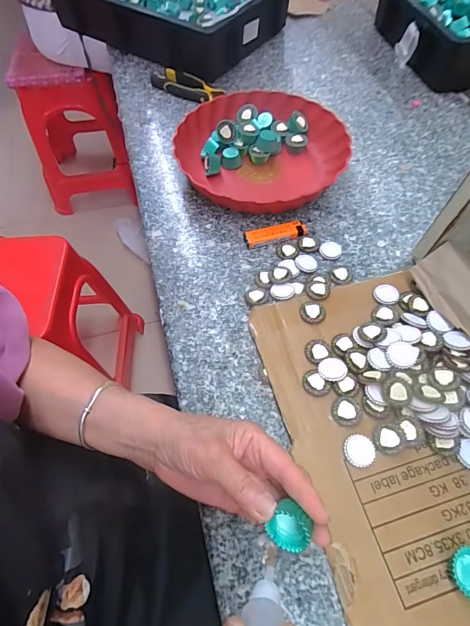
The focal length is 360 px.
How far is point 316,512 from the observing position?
237 mm

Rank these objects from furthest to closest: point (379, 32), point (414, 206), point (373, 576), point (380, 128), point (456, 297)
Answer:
1. point (379, 32)
2. point (380, 128)
3. point (414, 206)
4. point (456, 297)
5. point (373, 576)

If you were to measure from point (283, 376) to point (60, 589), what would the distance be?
26.0 cm

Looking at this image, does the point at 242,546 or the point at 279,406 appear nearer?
the point at 242,546

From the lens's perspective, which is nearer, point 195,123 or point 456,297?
point 456,297

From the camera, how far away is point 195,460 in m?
0.26

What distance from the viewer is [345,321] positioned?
0.40 meters

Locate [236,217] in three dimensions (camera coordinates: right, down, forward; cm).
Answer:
(0.2, -13.2, 50.2)

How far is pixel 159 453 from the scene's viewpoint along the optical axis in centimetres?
28.4

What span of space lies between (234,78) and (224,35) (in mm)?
74

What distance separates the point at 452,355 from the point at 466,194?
0.16 meters

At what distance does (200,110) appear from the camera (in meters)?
0.56

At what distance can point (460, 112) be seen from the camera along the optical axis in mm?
608

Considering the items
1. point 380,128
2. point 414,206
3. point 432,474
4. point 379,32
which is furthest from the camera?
point 379,32

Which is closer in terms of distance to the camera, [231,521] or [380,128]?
[231,521]

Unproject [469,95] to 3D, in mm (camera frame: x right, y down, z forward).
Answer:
(415, -385, 640)

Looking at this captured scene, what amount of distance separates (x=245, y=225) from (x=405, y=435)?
0.32 meters

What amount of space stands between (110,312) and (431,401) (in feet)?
3.55

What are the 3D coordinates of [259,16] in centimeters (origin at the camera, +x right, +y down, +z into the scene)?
(4.4, -53.3, 65.0)

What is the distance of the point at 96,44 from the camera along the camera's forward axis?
1.08 metres

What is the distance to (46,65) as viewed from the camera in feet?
4.04

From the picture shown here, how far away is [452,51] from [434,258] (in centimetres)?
41.2

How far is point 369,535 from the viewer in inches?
11.97
